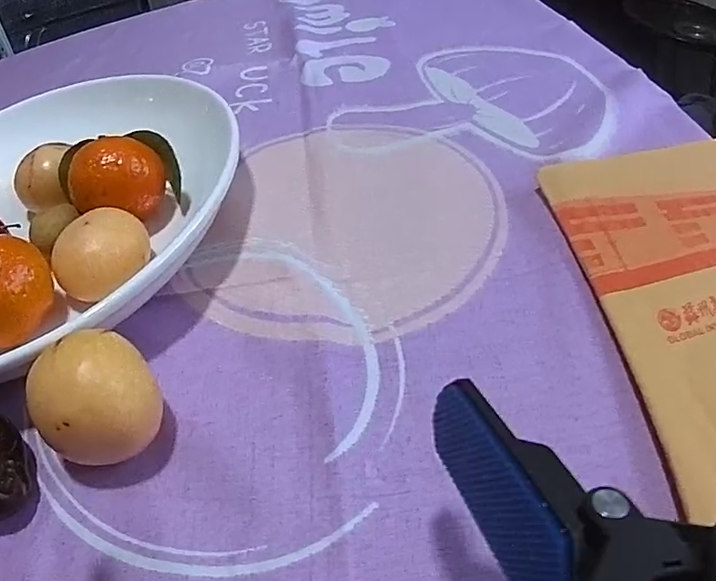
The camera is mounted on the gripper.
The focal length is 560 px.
What distance separates pixel (616, 234) from the camera (centimeters)?
Answer:
22.6 centimeters
Give me the depth of pixel (126, 244). Answer in centimeters.
Answer:
21.2 centimeters
What depth does the camera see pixel (98, 502) at (centimeters)?
Answer:
16.7 centimeters
depth of pixel (142, 457)
Answer in centimeters.
Answer:
18.0 centimeters
How far from pixel (98, 502) is pixel (142, 457) (centimeters)?
Answer:
2.3 centimeters
Which lies at a shorter distance from the camera: pixel (239, 52) or pixel (312, 322)?
Answer:
pixel (312, 322)
Distance between pixel (616, 234) and pixel (239, 52) please
Answer in centimeters.
Answer:
34.0 centimeters
What's the depth of pixel (326, 291) in this frame (centimeters)?
Answer:
23.1 centimeters
